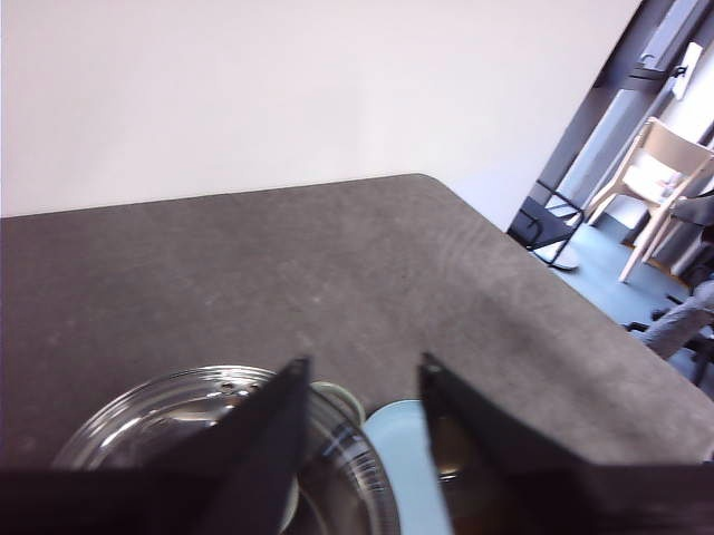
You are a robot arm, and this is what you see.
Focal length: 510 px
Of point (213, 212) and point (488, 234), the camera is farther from point (488, 234).
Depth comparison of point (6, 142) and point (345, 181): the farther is point (345, 181).
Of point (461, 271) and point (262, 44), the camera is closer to point (262, 44).
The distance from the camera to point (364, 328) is 29 inches.
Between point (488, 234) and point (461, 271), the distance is 7 inches.
